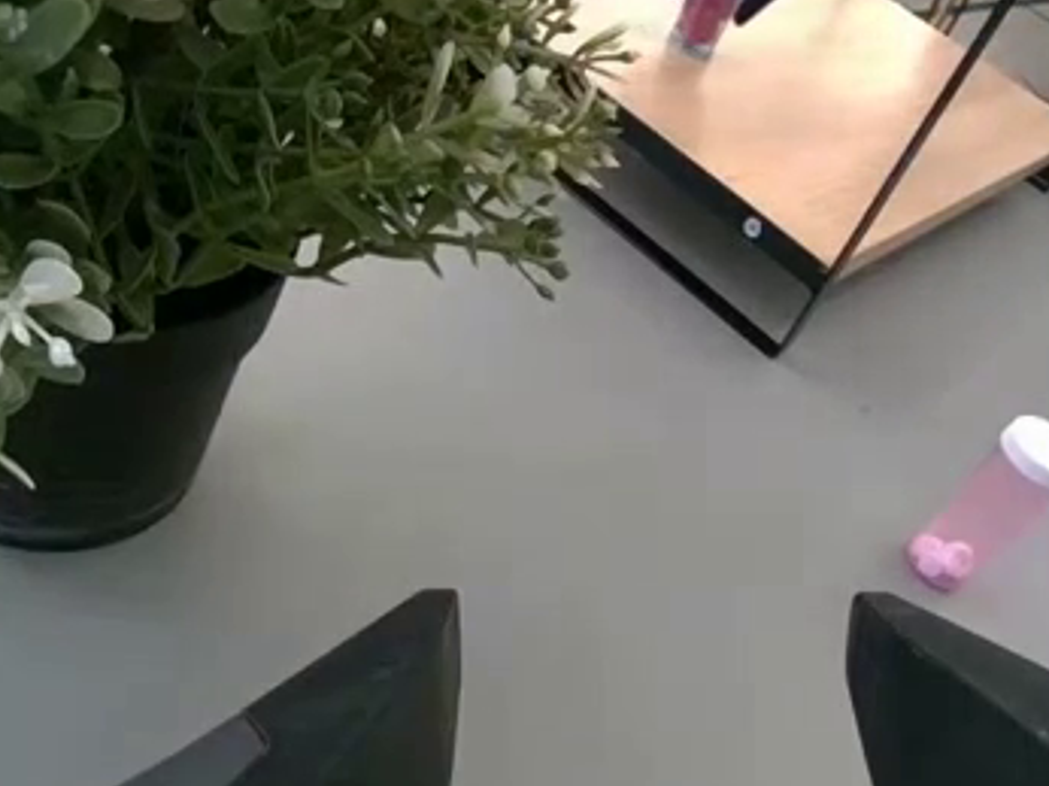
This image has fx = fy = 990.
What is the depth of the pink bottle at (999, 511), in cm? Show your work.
True size: about 2.3 cm
Opposite edges: (967, 479), (1021, 533)
Apparent size = sqrt((1021 - 967)^2 + (533 - 479)^2) = 76 px
Distance from the camera = focal length * true size / apparent size = 990 * 2.3 / 76 = 30.0 cm
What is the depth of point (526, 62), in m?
0.171
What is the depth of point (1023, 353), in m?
0.452
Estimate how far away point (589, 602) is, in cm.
27.7
